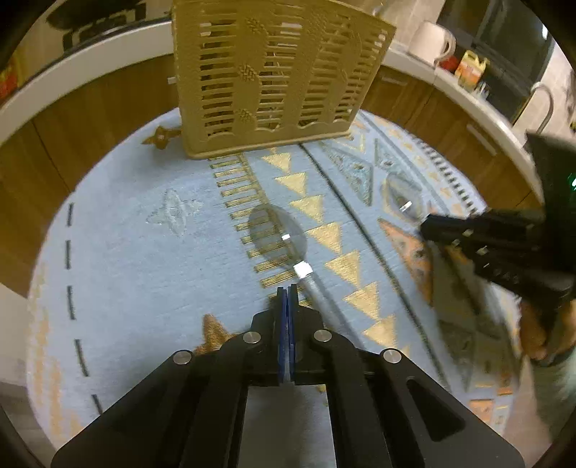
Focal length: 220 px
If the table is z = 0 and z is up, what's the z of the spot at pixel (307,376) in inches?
2.1 inches
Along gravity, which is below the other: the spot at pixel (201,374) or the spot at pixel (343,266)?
The spot at pixel (343,266)
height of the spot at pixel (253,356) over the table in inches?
1.8 inches
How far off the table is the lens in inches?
5.2 inches
